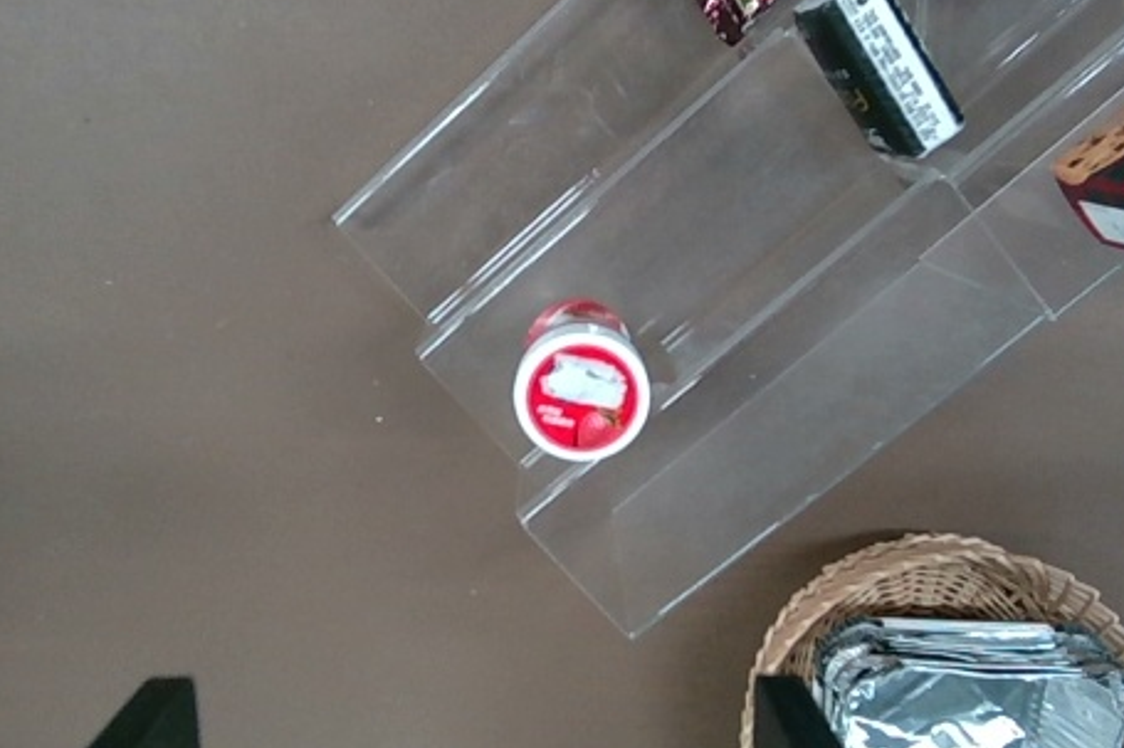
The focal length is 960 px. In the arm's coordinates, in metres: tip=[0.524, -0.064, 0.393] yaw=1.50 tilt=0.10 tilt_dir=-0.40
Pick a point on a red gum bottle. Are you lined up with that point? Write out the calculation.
Red gum bottle: pixel (584, 383)
Where the gripper would land: (535, 364)
Gap right in the image ≈ 0.020 m
Gap up in the image ≈ -0.008 m
Image right, in the arm's axes = (cos(yaw), sin(yaw)) = (cos(1.50), sin(1.50)) = (0.071, 0.997)
Image up, in the arm's axes = (-sin(yaw), cos(yaw)) = (-0.997, 0.071)
Move = gap right × image right + gap up × image up = 0.020 × (0.071, 0.997) + (-0.008) × (-0.997, 0.071) = (0.009, 0.019) m
Goal = tip + move = (0.524, -0.064) + (0.009, 0.019) = (0.533, -0.045) m
Distance to move = √(0.009² + 0.019²) = 0.021 m
Lined up (within 0.02 m)? 0.021 ≥ 0.02, so no
